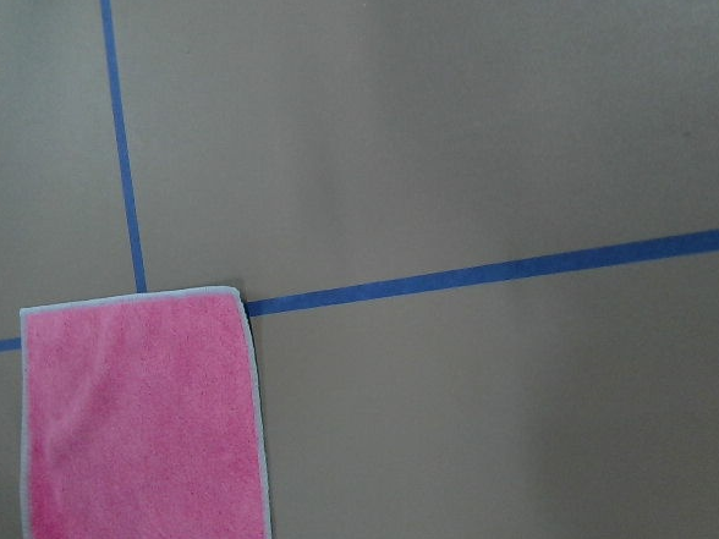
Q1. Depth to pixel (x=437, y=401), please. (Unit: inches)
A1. 12.7 in

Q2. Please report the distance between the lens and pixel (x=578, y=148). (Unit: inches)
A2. 11.2 in

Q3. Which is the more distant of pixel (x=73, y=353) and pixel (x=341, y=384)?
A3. pixel (x=73, y=353)

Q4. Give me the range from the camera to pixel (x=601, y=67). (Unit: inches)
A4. 11.0 in

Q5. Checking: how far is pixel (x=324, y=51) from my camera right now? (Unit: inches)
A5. 13.8 in

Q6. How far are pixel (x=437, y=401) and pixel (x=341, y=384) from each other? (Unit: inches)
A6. 2.4 in

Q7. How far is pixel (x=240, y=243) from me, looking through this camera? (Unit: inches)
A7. 15.1 in

